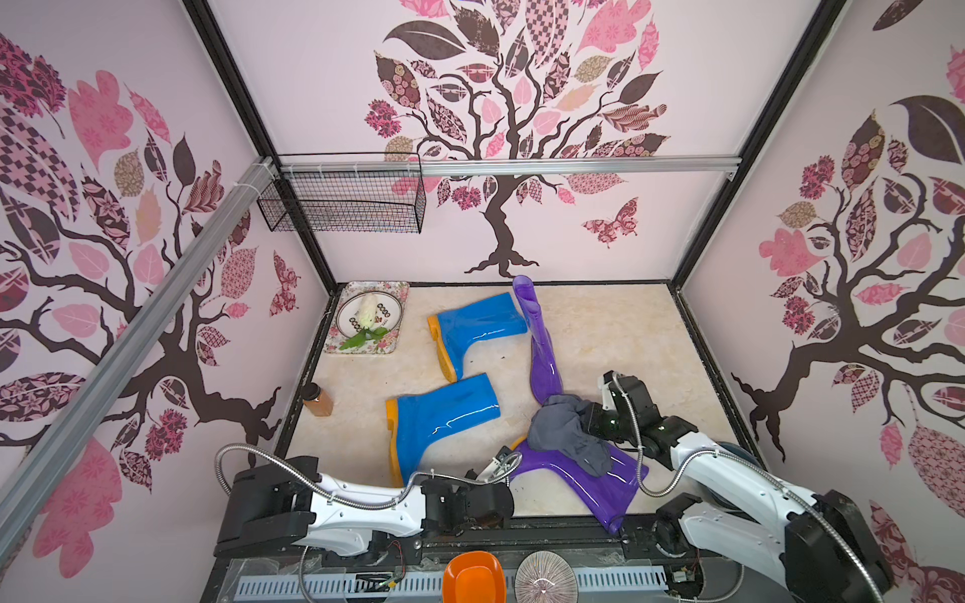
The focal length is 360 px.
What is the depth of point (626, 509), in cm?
78.7
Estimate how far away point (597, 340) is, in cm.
109.1
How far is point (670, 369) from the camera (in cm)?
102.2
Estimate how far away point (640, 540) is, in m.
0.749
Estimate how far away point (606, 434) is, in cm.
74.9
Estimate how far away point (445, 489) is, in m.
0.603
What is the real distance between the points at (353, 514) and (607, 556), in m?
0.539
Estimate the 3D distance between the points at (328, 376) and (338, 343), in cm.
10.6
